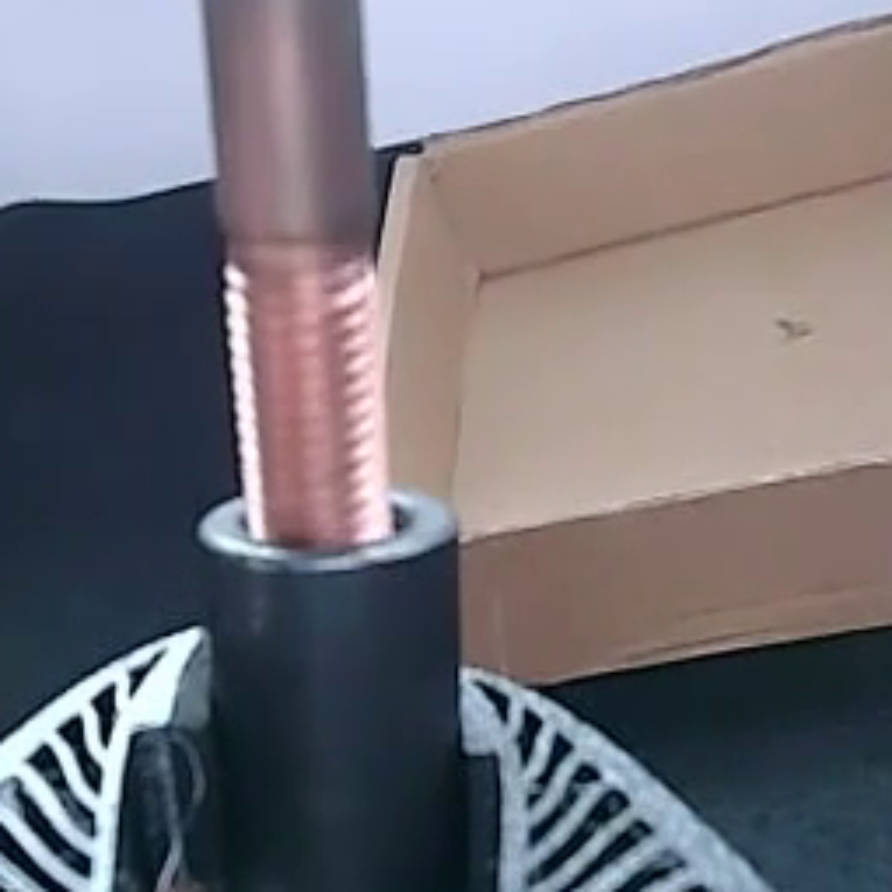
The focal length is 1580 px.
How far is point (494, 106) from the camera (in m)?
0.489
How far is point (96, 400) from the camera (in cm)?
44.6
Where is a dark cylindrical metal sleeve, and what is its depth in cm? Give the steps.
Pixel: (341, 781)
Endpoints: (214, 760), (458, 750)
Size in the image = √((458 - 214)² + (760 - 750)²) = 244 px
Actual size ≈ 1.9 cm
Distance from the camera = focal length × actual size / size in the image = 1580 × 1.9 / 244 = 12.3 cm
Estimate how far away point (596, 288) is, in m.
0.400
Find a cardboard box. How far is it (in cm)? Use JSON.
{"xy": [704, 397], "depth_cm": 35.3}
